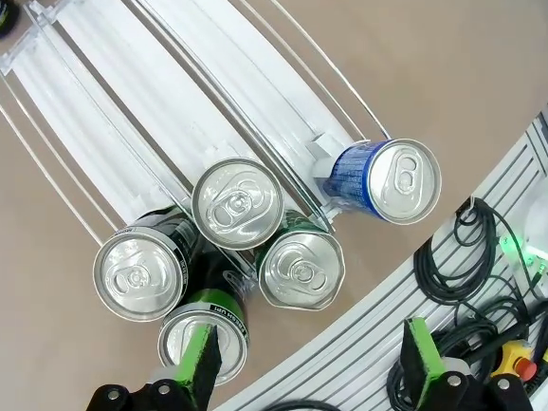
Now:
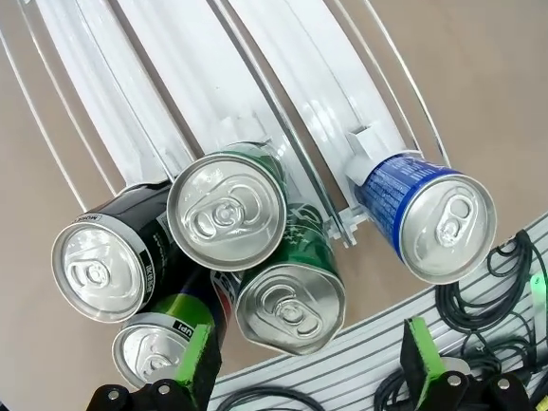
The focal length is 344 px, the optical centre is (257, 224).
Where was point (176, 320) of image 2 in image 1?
[211, 304]
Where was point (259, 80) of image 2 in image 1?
[227, 114]
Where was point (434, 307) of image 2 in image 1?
[418, 288]
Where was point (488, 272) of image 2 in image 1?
[459, 245]
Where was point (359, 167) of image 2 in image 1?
[323, 165]
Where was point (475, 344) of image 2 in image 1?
[466, 313]
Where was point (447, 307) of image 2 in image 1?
[430, 285]
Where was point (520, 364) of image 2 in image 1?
[514, 321]
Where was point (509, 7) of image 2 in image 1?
[420, 8]
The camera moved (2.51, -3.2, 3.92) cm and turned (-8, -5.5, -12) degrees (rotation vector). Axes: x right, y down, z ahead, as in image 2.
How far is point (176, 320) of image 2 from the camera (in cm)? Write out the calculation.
Match in image 1: (211, 304)
Lens distortion: small
Corrected for the turn = (211, 304) rotated by (8, 5.5, 12) degrees = (235, 247)
Disparity in y = 247 - 320 = -73 px
Pixels from centre = 247 - 224 = 23 px
Depth = (focal length * move down - pixels from centre * move ahead) / disparity = (344 * (-3.2) - 23 * 3.92) / (-73) = (-1100.8 - 90.16) / (-73) = -1190.96 / (-73) = 16.3 cm
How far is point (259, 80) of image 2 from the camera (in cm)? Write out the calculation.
Match in image 1: (227, 114)
Lens distortion: too large to triangulate
Depth by eye ≈ 24.7 cm
